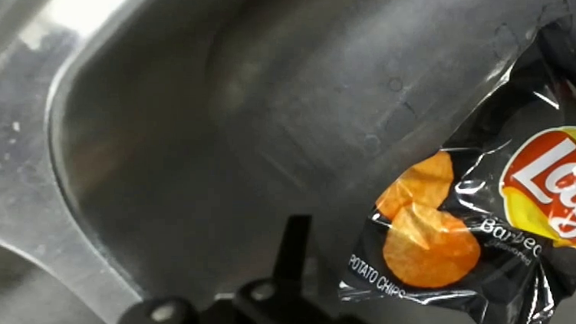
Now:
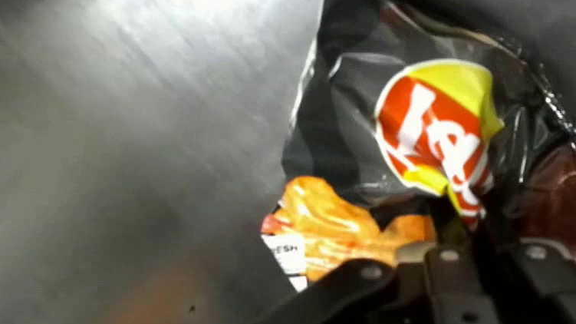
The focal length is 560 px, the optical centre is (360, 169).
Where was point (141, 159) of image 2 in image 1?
[296, 214]
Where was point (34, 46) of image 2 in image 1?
[236, 143]
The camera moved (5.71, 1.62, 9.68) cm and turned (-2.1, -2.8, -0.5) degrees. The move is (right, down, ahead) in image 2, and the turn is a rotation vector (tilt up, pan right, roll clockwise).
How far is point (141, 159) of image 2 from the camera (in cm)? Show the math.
Same point in image 1: (296, 214)
Lens distortion: small
Corrected for the turn = (296, 214) rotated by (2.1, 2.8, 0.5) degrees = (323, 193)
Disparity in x = 323 − 141 = 182 px
Pixels from centre = 323 − 360 = -37 px
Depth = (focal length × move right − pixels from centre × move ahead) ÷ disparity = (560 × 5.71 − (-37) × 9.68) ÷ 182 = (3197.6 − (-358.16)) ÷ 182 = 3555.76 ÷ 182 = 19.5 cm
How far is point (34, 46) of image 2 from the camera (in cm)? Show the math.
Same point in image 1: (236, 143)
Lens distortion: small
Corrected for the turn = (236, 143) rotated by (2.1, 2.8, 0.5) degrees = (264, 122)
Disparity in x = 264 − 34 = 230 px
Pixels from centre = 264 − 360 = -96 px
Depth = (focal length × move right − pixels from centre × move ahead) ÷ disparity = (560 × 5.71 − (-96) × 9.68) ÷ 230 = (3197.6 − (-929.28)) ÷ 230 = 4126.88 ÷ 230 = 17.9 cm
